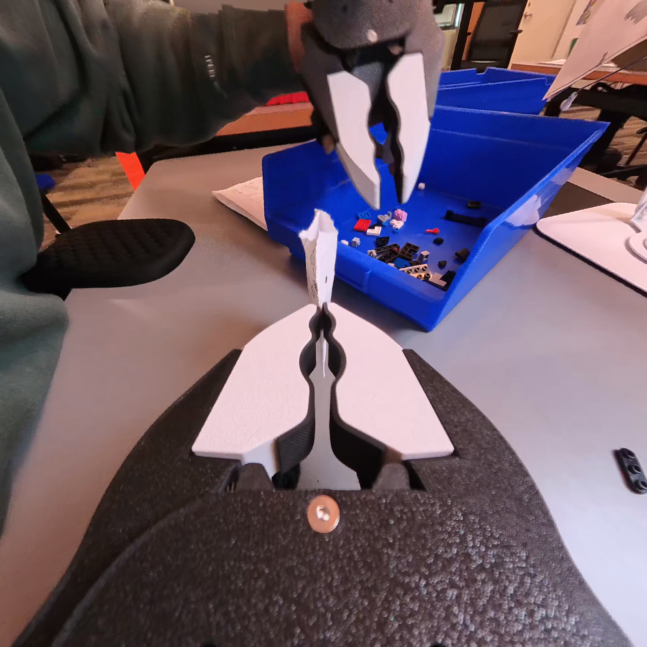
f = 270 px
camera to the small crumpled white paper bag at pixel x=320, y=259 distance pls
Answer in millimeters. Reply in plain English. Roughly 131 mm.
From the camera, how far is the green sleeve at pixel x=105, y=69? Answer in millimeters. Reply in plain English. 256 mm.
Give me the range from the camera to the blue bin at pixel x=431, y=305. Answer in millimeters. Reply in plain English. I'd say 190 mm.
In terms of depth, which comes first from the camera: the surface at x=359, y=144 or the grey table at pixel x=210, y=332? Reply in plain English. The surface at x=359, y=144 is in front.
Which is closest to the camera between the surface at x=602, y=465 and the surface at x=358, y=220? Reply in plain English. The surface at x=602, y=465 is the nearer one.
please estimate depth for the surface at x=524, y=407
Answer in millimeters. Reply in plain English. Its depth is about 183 mm.
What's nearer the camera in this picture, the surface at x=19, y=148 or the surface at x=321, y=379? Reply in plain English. The surface at x=321, y=379 is nearer the lens.
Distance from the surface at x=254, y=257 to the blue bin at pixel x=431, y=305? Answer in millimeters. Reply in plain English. Estimated: 219 mm.
